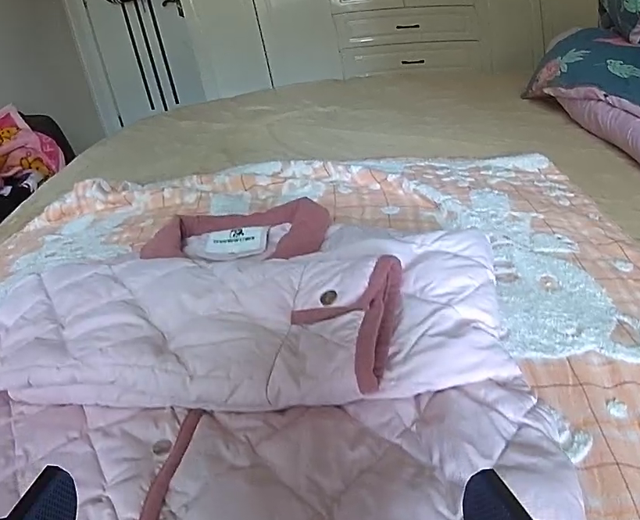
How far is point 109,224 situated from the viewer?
0.758 m

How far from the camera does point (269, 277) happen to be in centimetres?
40.4

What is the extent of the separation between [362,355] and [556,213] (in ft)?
1.381

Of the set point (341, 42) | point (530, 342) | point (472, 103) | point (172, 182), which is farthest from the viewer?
point (341, 42)

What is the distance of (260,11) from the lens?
237.8 centimetres

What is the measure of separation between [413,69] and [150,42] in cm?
175.4

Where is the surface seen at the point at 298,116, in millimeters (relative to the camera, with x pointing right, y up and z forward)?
(-51, 378, 1227)

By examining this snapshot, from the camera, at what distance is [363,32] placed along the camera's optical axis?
2421 mm

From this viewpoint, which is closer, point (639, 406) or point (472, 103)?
point (639, 406)

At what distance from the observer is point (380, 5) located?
233.9cm

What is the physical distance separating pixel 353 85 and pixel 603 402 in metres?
1.425

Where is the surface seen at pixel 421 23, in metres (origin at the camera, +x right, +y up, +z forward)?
(0.574, 1.309, 2.376)

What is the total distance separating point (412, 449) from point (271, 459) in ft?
0.300

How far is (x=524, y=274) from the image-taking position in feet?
1.556

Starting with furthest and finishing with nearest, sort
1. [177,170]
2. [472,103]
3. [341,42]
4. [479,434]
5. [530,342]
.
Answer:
[341,42] → [472,103] → [177,170] → [530,342] → [479,434]

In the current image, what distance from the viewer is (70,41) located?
284.6cm

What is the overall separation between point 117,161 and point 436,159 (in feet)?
2.644

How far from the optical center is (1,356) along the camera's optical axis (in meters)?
0.370

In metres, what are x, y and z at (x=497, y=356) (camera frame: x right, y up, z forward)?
(0.130, -0.066, 0.328)

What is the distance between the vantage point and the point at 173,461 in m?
0.294

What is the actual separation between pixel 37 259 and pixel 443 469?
69.8 centimetres

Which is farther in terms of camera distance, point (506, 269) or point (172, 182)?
point (172, 182)

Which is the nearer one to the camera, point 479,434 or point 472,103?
point 479,434
